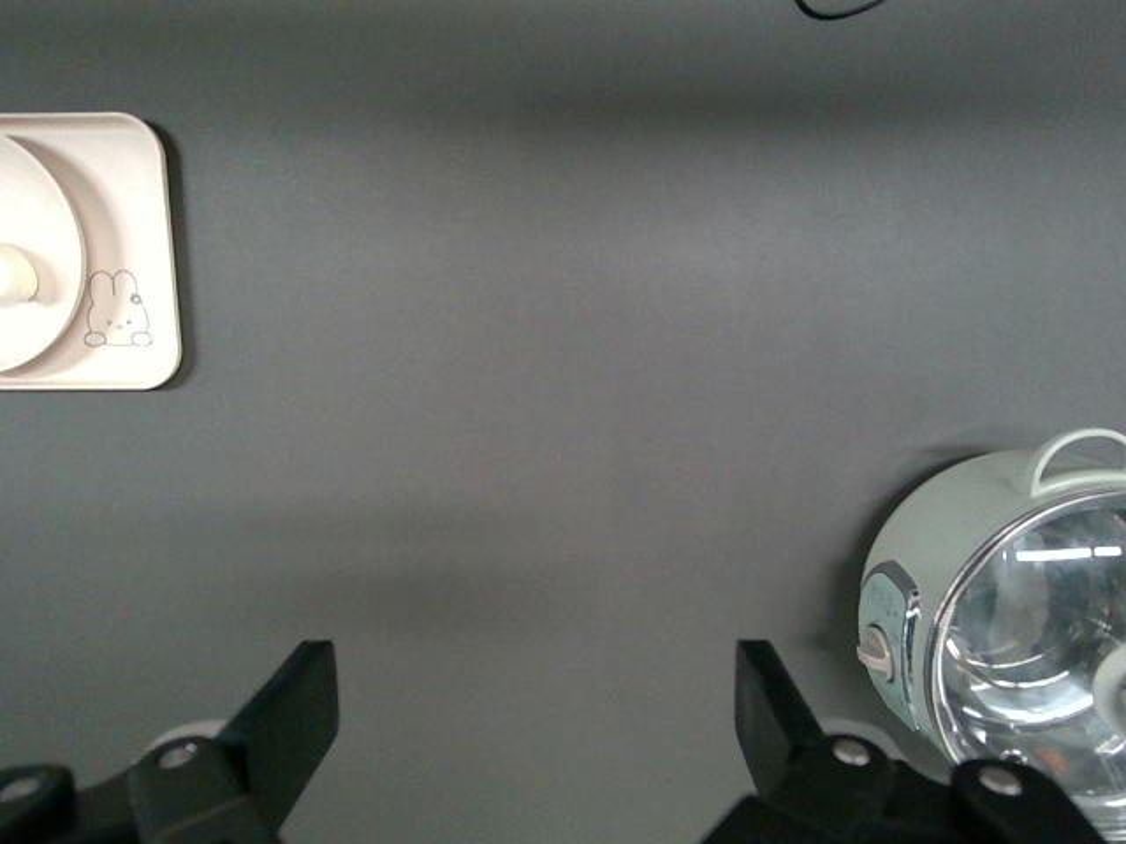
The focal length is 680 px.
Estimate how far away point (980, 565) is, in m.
0.43
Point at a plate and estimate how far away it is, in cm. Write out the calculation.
Location: (37, 215)
Edge pixels: (42, 166), (42, 352)
Apparent size = 352 - 166 = 186 px
True size ≈ 15.4 cm
Depth = focal length × true size / apparent size = 680 × 15.4 / 186 = 56.3 cm
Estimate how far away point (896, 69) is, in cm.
51.9
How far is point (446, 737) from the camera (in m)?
0.62
